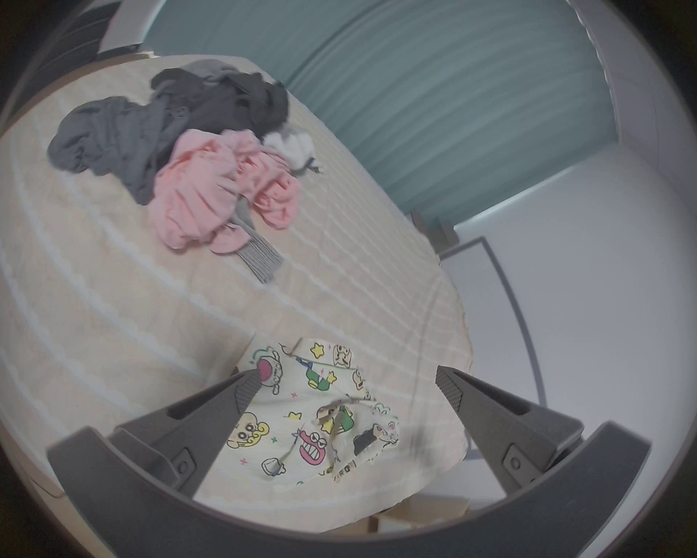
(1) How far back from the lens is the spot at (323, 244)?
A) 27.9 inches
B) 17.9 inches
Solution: B) 17.9 inches
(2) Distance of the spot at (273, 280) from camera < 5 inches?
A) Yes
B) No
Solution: B) No
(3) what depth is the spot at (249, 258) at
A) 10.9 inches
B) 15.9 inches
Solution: A) 10.9 inches
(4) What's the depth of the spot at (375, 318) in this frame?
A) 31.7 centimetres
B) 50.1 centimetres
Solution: B) 50.1 centimetres
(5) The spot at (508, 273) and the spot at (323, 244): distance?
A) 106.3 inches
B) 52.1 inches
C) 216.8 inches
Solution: B) 52.1 inches
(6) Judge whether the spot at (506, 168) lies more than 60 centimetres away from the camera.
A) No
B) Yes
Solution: B) Yes
